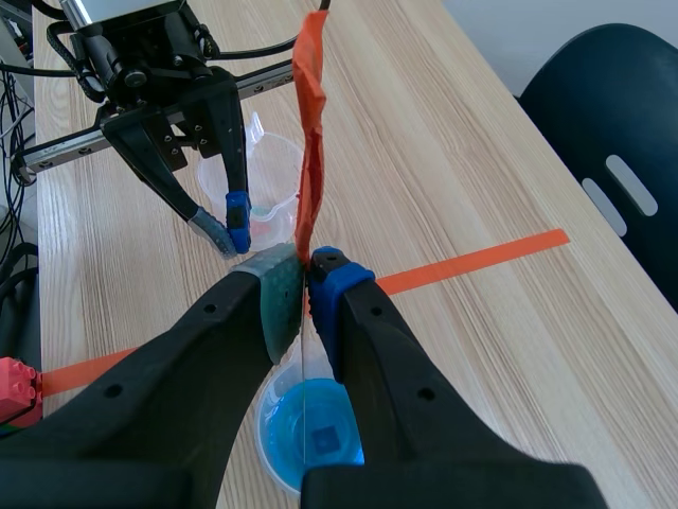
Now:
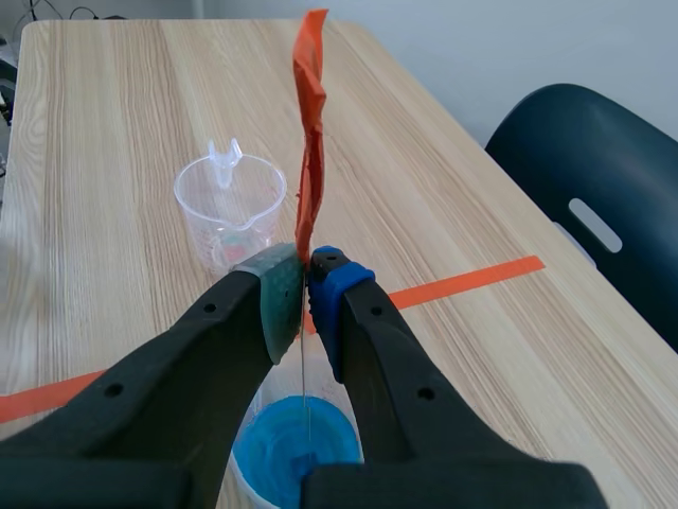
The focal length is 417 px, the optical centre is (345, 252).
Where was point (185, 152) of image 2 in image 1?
hidden
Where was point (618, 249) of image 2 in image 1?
[652, 213]
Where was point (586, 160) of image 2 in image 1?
[632, 114]
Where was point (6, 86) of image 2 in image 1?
[21, 17]
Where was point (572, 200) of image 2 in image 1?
[610, 157]
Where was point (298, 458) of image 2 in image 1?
[319, 431]
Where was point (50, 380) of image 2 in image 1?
[99, 353]
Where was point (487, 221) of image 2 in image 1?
[515, 189]
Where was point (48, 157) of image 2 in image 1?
[73, 124]
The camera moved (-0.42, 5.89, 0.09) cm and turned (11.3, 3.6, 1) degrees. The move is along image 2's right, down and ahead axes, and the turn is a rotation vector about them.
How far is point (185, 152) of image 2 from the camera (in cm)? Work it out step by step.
Match in image 1: hidden, so can't triangulate
Depth ≈ 50.4 cm
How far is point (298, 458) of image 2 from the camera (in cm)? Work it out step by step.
Match in image 1: (319, 431)
Lens distortion: small
Corrected for the turn = (319, 431) rotated by (-11.3, -3.6, -1) degrees = (292, 541)
Parallax in y = 541 - 458 = 83 px
Pixels from centre = 541 - 252 = 289 px
Depth = (focal length * move down - pixels from centre * move ahead) / parallax = (417 * 5.89 - 289 * 0.09) / 83 = (2456.13 - 26.01) / 83 = 2430.12 / 83 = 29.3 cm
